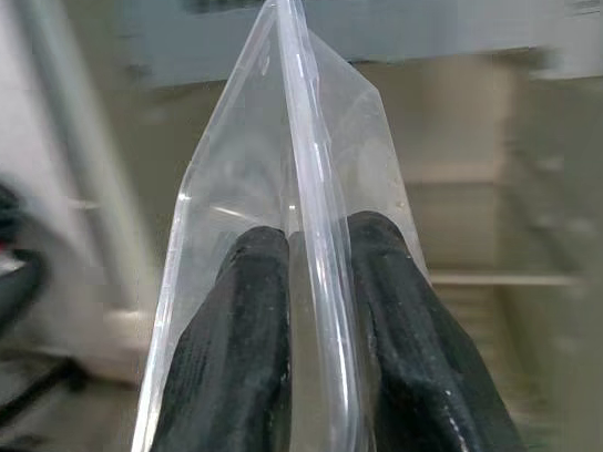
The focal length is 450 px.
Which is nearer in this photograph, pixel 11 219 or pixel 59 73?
pixel 59 73

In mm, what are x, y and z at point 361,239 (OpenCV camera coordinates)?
(10, 2, 78)

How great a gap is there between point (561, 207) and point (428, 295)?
447 mm

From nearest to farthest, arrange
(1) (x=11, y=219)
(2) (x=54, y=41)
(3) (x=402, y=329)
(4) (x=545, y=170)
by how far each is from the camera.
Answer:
1. (3) (x=402, y=329)
2. (2) (x=54, y=41)
3. (4) (x=545, y=170)
4. (1) (x=11, y=219)

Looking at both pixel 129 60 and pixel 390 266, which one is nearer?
pixel 390 266

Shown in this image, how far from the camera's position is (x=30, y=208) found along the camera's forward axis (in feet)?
3.17

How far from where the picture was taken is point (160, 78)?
374 mm

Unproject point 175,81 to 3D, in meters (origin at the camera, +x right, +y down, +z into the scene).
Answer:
(-0.107, -0.123, 0.373)

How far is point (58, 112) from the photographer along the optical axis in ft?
1.02

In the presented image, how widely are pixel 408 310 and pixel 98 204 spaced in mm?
326

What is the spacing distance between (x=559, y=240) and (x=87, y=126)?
17.23 inches

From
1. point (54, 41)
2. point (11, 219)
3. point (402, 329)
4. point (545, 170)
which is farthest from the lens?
point (11, 219)

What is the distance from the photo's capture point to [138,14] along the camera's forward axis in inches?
13.59

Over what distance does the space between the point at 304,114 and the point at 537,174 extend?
48.5 centimetres

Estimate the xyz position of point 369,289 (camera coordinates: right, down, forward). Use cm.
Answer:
(1.0, 1.0, 6.8)

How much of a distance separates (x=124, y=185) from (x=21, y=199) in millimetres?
749

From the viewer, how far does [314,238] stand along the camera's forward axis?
7.9 cm

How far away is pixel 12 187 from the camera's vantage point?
0.95m

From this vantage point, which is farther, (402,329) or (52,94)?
(52,94)

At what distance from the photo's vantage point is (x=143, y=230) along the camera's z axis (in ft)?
1.21

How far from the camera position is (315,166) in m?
0.09

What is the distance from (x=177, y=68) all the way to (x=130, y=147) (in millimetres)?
80

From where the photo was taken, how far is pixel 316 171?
0.09m
